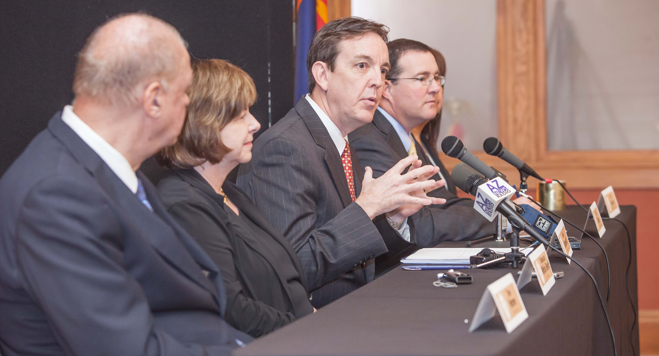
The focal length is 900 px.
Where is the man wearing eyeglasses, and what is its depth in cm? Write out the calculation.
Location: (399, 142)
Opposite edges: (387, 45), (445, 238)
Apparent span = sqrt((445 - 387)**2 + (238 - 45)**2) = 202 px
Actual span ~ 60.5 cm
Depth = focal length * actual span / apparent span = 900 * 60.5 / 202 = 269.6 cm
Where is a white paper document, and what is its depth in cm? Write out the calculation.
Location: (447, 255)
Opposite edges: (400, 260), (522, 248)
Apparent span = sqrt((522 - 400)**2 + (260 - 248)**2) = 123 px
Actual span ~ 25.7 cm
Depth = focal length * actual span / apparent span = 900 * 25.7 / 123 = 188.0 cm
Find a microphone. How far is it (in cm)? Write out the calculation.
Location: (501, 208)
Opposite edges: (453, 169), (548, 244)
Apparent span = sqrt((548 - 453)**2 + (244 - 169)**2) = 121 px
Actual span ~ 24.6 cm
Depth = focal length * actual span / apparent span = 900 * 24.6 / 121 = 183.0 cm
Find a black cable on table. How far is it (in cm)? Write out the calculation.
Location: (593, 238)
Opposite edges: (527, 195), (610, 294)
Apparent span = sqrt((610 - 527)**2 + (294 - 195)**2) = 129 px
Actual span ~ 28.3 cm
Depth = focal length * actual span / apparent span = 900 * 28.3 / 129 = 197.4 cm
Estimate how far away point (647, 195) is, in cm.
331.4
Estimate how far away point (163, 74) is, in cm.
142.9
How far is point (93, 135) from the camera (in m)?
1.405
